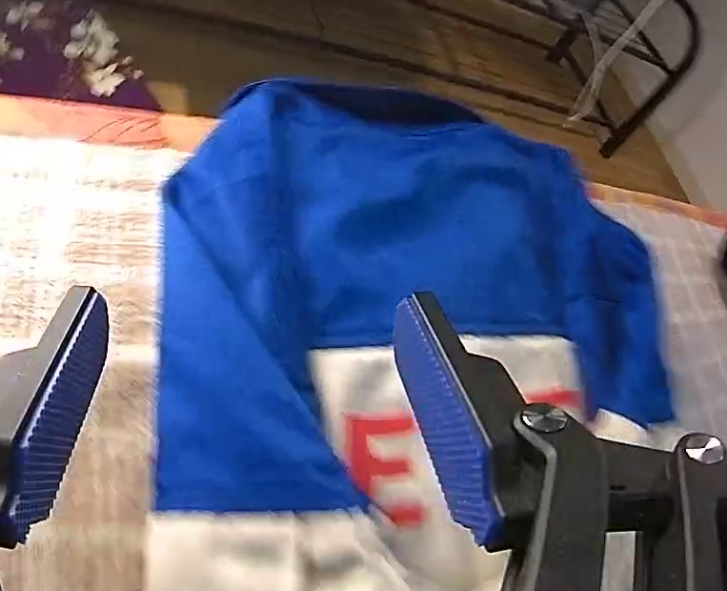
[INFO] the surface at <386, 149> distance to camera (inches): 12.9
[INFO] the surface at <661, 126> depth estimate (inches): 57.4
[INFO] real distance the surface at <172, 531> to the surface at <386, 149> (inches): 9.1
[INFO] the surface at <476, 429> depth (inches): 3.3
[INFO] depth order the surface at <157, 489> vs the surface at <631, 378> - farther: surface at <631, 378>
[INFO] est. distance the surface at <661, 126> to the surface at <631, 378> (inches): 55.2
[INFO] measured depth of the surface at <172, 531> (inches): 7.4
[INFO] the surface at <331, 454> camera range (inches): 8.3
